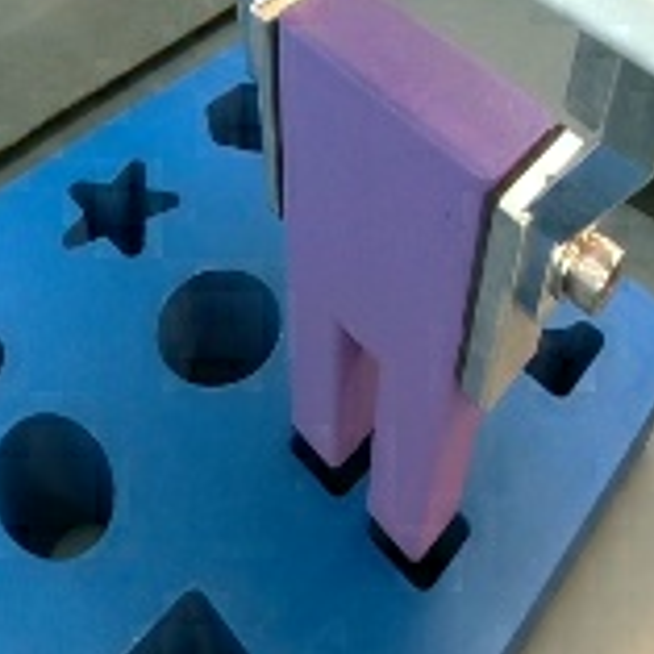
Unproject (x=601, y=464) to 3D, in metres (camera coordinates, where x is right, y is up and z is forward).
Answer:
(0.085, -0.032, 0.195)

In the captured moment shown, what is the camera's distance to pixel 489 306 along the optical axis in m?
0.120

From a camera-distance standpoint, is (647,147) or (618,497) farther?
(618,497)

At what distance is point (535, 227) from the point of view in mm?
108

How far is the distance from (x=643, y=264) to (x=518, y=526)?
18.0 centimetres

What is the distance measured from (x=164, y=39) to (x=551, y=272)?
35.2cm

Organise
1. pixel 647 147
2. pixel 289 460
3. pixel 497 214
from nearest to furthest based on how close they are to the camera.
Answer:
pixel 647 147
pixel 497 214
pixel 289 460

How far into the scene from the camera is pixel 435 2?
1.524 feet

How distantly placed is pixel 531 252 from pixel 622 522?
0.538 ft

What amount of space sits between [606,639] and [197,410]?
15.0 cm

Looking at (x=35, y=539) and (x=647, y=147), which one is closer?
(x=647, y=147)

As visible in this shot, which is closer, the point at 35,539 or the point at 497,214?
the point at 497,214

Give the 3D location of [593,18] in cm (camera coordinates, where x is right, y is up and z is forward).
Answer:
(3.0, 2.6, 7.5)

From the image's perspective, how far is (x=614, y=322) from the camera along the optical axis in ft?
0.746

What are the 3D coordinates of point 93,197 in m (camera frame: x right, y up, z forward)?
(-0.094, 0.039, 0.271)

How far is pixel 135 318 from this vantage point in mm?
227

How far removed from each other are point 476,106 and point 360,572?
100 mm

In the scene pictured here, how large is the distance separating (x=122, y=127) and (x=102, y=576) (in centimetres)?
16.3

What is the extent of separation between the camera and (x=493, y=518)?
18.5 centimetres

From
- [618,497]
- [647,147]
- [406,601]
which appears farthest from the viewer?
[618,497]

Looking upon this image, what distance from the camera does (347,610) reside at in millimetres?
170

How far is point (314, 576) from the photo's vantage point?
175 mm

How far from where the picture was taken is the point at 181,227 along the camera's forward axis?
253 mm
